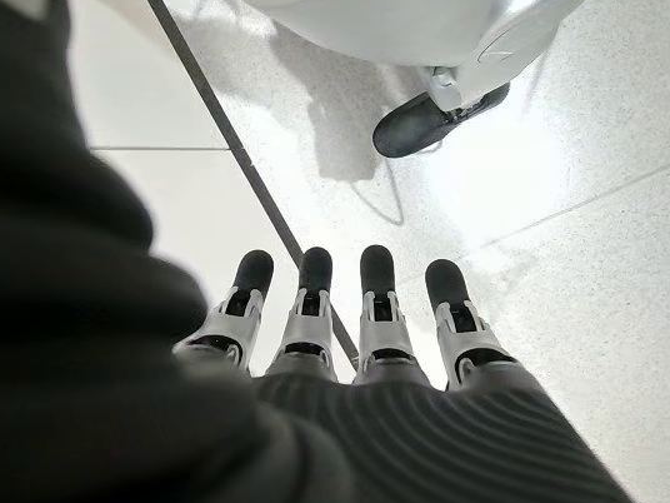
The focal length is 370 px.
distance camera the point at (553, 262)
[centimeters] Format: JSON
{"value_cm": 51.1}
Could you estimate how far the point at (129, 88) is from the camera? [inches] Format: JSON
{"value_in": 15.4}
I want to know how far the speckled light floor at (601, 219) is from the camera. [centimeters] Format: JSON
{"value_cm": 48.6}
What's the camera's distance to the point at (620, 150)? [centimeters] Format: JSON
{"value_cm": 46.6}
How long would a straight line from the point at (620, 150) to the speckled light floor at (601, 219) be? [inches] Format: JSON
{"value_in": 3.3}
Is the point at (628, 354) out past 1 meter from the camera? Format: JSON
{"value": false}
